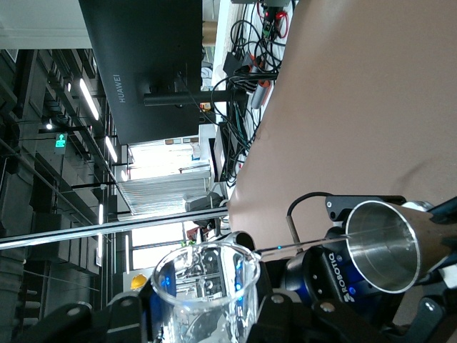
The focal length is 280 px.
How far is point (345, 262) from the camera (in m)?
0.216
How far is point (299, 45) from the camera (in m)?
0.505
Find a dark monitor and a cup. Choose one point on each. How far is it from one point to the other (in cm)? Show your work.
Dark monitor: pixel (146, 41), depth ≈ 79.2 cm
Cup: pixel (203, 282), depth ≈ 14.9 cm
Gap across the image ≈ 49.4 cm
Depth gap = 79.2 - 14.9 = 64.3 cm
Straight-line distance = √(gap across the image² + depth gap²) = √(49.4² + 64.3²) = 81.1 cm
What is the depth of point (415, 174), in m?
0.296
